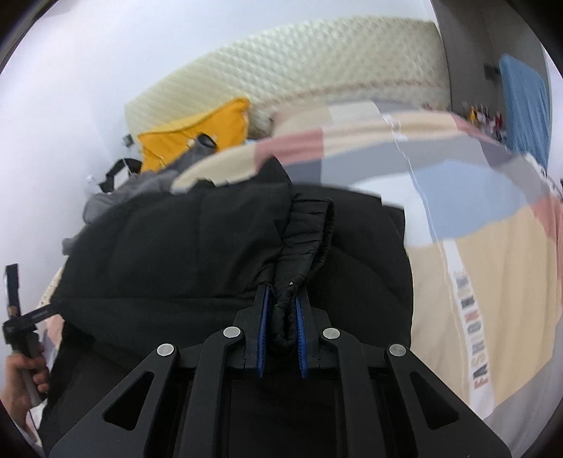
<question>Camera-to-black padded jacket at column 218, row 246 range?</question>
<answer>13.6 cm from the camera.</answer>
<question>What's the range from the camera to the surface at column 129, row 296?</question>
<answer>About 13.8 cm from the camera.</answer>
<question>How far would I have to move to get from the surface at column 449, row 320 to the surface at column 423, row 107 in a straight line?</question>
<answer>Looks like 93.9 cm.</answer>
